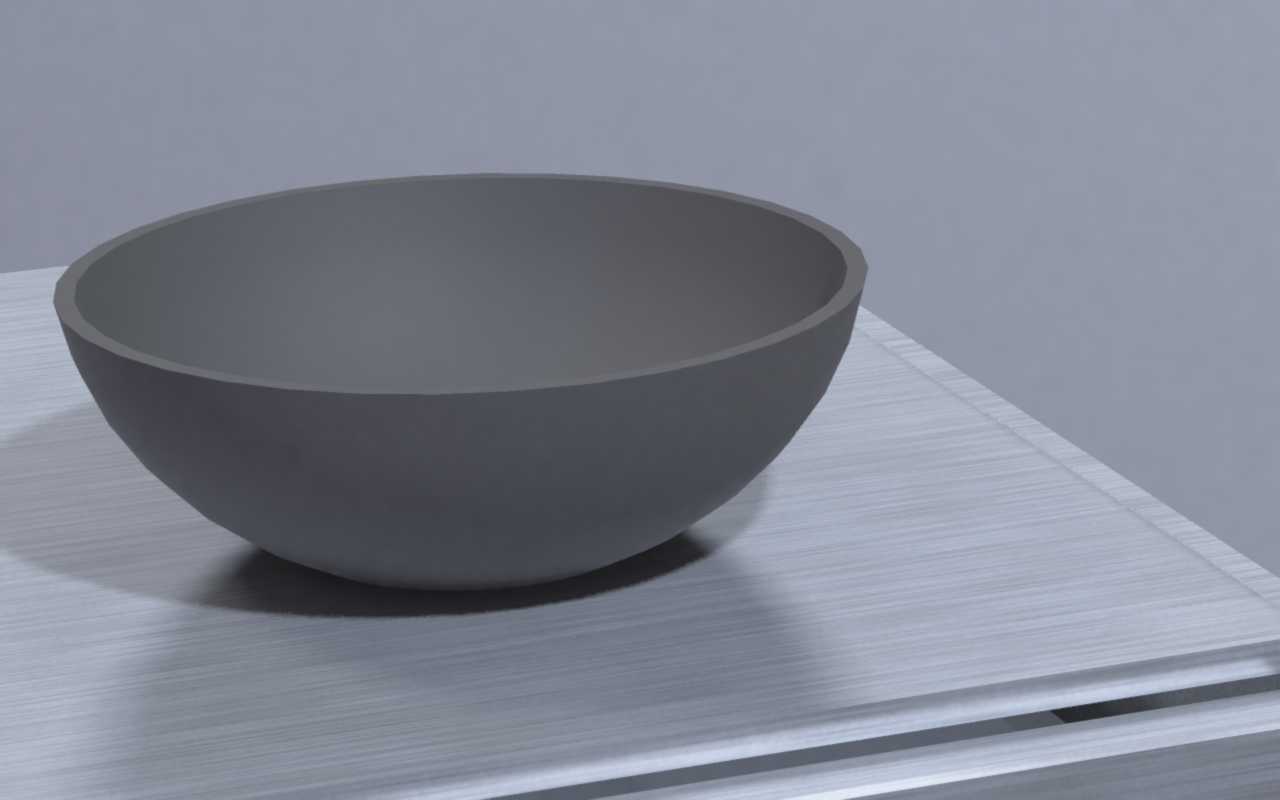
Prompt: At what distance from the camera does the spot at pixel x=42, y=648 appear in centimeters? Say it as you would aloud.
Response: sixty-nine centimetres

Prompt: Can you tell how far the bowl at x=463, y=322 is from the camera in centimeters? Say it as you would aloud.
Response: seventy-eight centimetres

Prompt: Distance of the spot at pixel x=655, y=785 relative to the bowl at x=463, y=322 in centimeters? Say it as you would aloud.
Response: seventeen centimetres

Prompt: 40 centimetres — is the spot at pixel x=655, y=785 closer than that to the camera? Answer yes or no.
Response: no

